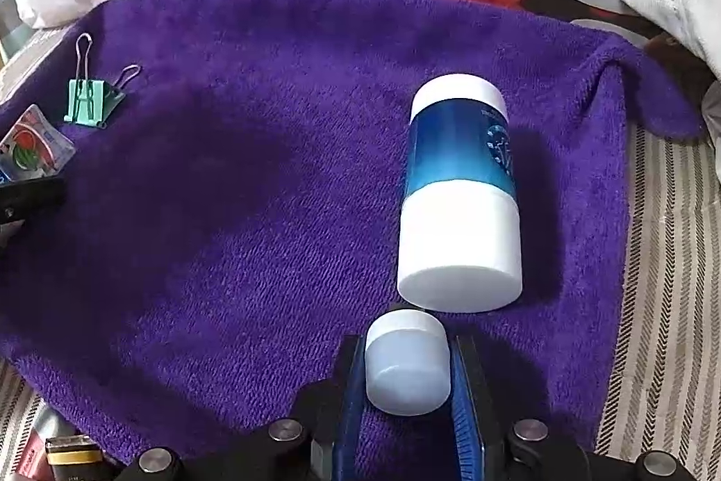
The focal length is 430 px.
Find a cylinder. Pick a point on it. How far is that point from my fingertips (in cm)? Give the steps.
Where the fingertips would meet: pixel (411, 356), depth ≈ 12.9 cm
Cylinder: pixel (458, 226), depth ≈ 11.0 cm
Forward = object depth − fingertip depth = 11.0 − 12.9 = -1.9 cm
Right of the fingertips ≈ 1.2 cm
Down from the fingertips ≈ -4.0 cm
Straight-line distance = √(forward² + right² + down²) = √((-1.9)² + 1.2² + (-4.0)²) = 4.6 cm
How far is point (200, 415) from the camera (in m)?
0.118
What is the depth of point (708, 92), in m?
0.137
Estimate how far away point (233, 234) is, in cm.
15.1
